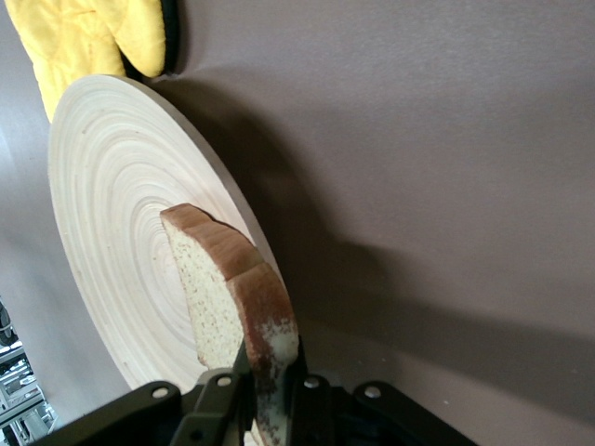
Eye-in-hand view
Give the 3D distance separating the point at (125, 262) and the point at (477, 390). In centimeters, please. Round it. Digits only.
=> 28
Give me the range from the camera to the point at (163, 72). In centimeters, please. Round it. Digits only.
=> 22
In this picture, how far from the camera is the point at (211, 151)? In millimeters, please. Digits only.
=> 166
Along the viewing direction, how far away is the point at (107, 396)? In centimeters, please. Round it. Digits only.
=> 58
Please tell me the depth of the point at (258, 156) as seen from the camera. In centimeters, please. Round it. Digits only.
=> 19
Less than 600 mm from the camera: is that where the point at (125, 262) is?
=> Yep.
